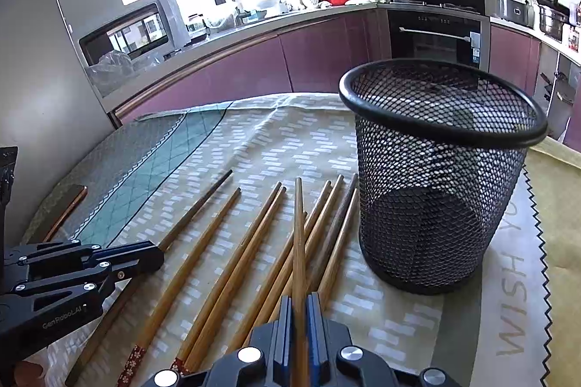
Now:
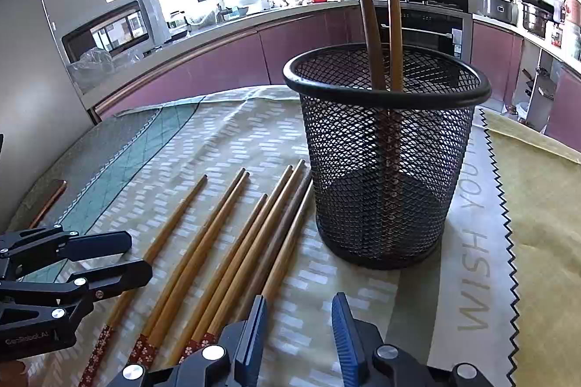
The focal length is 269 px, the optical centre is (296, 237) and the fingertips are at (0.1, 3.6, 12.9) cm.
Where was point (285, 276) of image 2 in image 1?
[330, 300]
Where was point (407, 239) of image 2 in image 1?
[452, 265]
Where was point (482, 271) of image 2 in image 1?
[520, 295]
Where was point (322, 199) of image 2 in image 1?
[368, 220]
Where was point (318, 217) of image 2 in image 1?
[362, 239]
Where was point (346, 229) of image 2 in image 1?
[391, 252]
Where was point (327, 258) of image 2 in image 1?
[372, 283]
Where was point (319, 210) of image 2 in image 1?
[363, 231]
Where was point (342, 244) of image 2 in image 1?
[387, 268]
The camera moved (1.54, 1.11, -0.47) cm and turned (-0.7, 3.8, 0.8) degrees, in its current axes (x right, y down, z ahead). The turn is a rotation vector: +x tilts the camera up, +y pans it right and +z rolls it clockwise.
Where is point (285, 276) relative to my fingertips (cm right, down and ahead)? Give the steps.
Same point in image 1: (330, 300)
Lens distortion: small
With the camera's turn undone = (330, 300) rotated by (0.7, -3.8, -0.8) degrees = (313, 296)
Disparity in x = 313 - 285 = 28 px
Pixels from centre = 313 - 296 = 17 px
Depth = (focal length * move right - pixels from centre * move ahead) / disparity = (269 * 1.54 - 17 * (-0.47)) / 28 = (414.26 - (-7.99)) / 28 = 422.25 / 28 = 15.1 cm
Right of the camera = (x - centre x) * depth / focal length = (285 - 296) * 15.1 / 269 = -0.6 cm
Down from the camera = (y - centre y) * depth / focal length = (276 - 237) * 15.1 / 269 = 2.2 cm
From the fingertips = (right, down, depth) - fingertips = (-0.6, 2.2, 15.1) - (0.1, 3.6, 12.9) = (-0.7, -1.4, 2.2) cm
Is that point where the fingertips would close? no
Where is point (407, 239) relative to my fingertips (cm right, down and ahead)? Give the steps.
Same point in image 1: (452, 265)
Lens distortion: too large to triangulate
Depth by eye ≈ 12.5 cm
Right of the camera ≈ 5.5 cm
Down from the camera ≈ 0.1 cm
From the fingertips = (right, down, depth) - fingertips = (5.5, 0.1, 12.5) - (0.1, 3.6, 12.9) = (5.4, -3.5, -0.4) cm
Is that point where the fingertips would close? no
